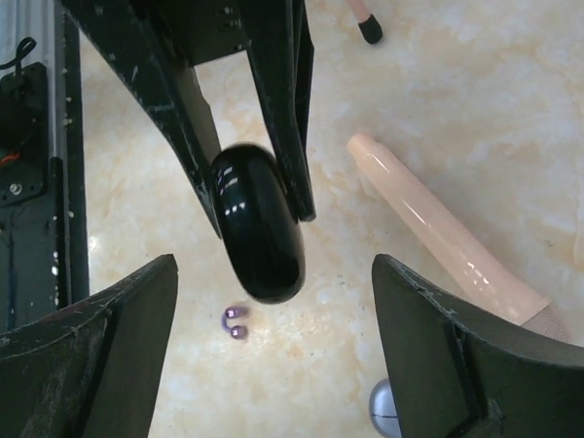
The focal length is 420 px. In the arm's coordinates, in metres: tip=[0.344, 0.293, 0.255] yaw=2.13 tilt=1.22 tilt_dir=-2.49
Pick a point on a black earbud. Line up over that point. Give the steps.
Black earbud: pixel (261, 237)
Spot straight below the gripper: (275, 265)
Offset right in the image: about 0.002 m
Offset up in the image: about 0.003 m
Image right, in the arm's axes = (cos(yaw), sin(yaw)) = (cos(2.13), sin(2.13)) = (-0.531, 0.848)
Image up, in the arm's axes = (-sin(yaw), cos(yaw)) = (-0.848, -0.531)
Move = offset right * image right + offset up * image up = 0.002 * (-0.531, 0.848) + 0.003 * (-0.848, -0.531) = (-0.004, 0.000) m
Goal = tip + move = (0.344, 0.293) + (-0.004, 0.000) = (0.340, 0.293) m
Length of the move = sqrt((-0.004)^2 + 0.000^2) = 0.004 m
Lined up before the move (within 0.02 m)? 0.004 < 0.02, so yes
